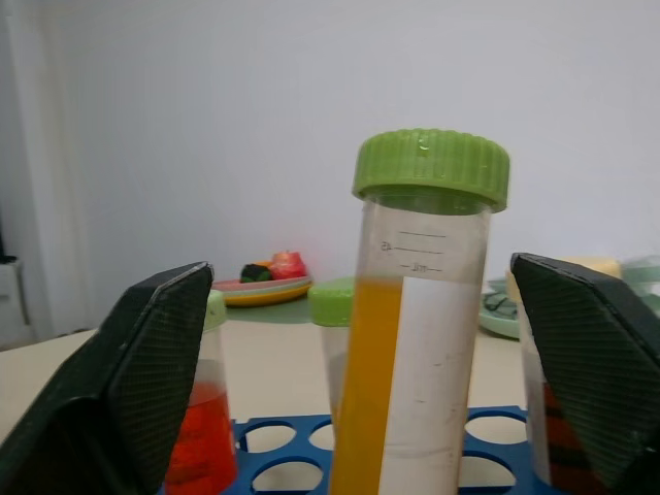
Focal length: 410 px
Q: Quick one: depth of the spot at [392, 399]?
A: Its depth is about 0.089m.
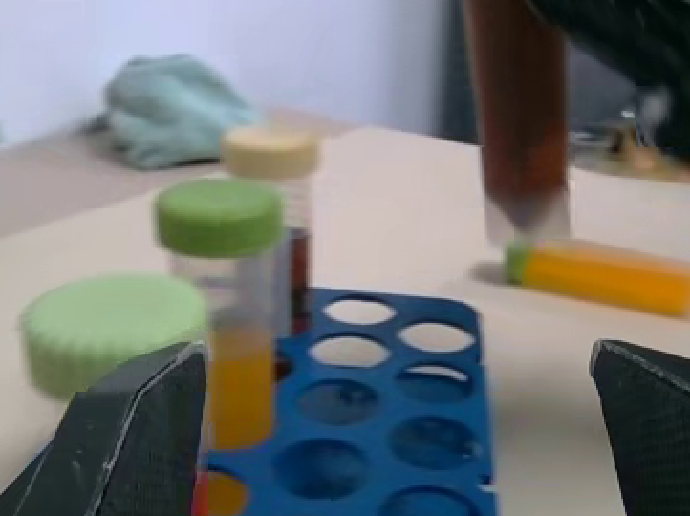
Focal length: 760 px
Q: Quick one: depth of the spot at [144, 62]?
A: Its depth is about 0.675m.
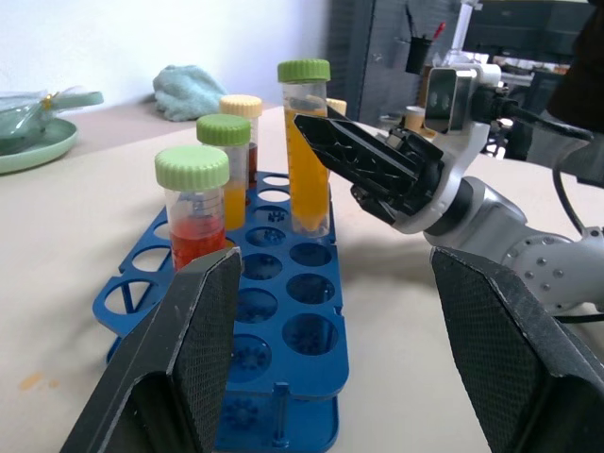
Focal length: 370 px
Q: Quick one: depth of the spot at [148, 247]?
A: Its depth is about 0.235m.
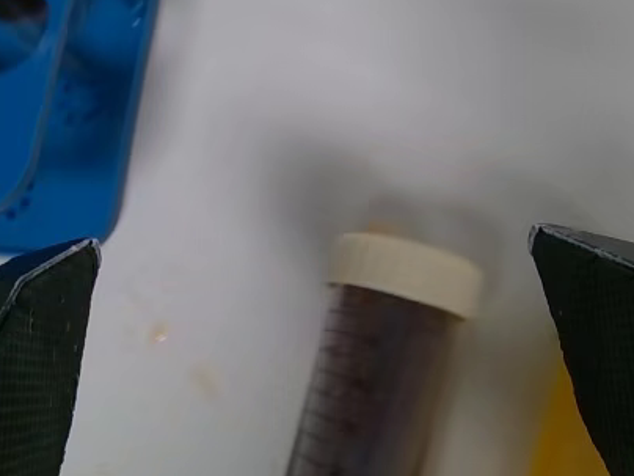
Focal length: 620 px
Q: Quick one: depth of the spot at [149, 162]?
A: Its depth is about 0.183m.
